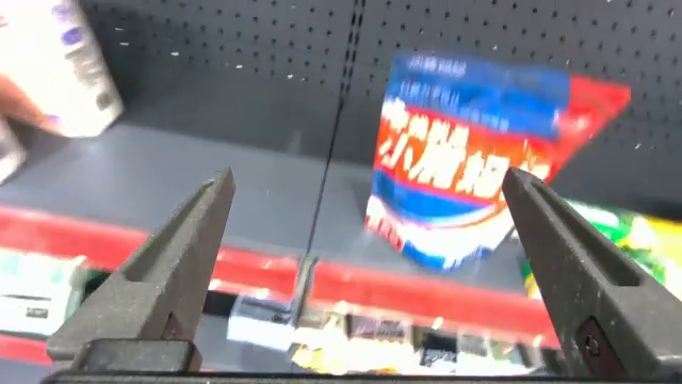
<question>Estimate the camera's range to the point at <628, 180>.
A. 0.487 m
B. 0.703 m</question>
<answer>A. 0.487 m</answer>
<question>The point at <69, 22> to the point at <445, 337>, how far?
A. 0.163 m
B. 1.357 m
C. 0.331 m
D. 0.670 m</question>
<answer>D. 0.670 m</answer>
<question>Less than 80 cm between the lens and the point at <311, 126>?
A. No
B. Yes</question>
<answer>B. Yes</answer>
